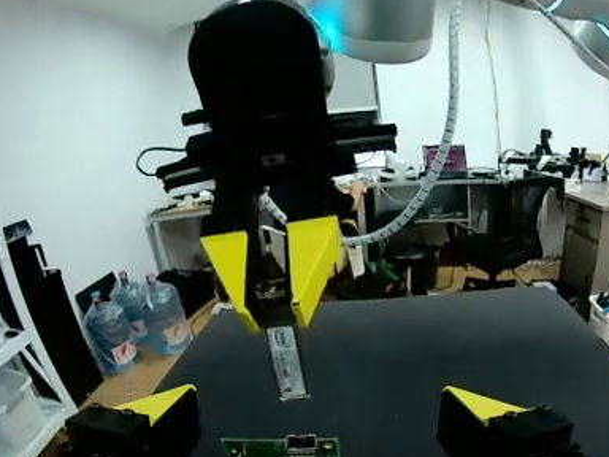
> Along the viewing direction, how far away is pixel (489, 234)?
1.575 meters
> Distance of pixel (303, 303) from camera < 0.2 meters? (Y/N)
Y
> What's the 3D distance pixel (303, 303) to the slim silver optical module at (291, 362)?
0.032 meters
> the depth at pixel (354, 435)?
0.305 meters
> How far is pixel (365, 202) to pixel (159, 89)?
2.189 meters
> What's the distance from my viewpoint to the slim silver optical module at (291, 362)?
0.132 meters
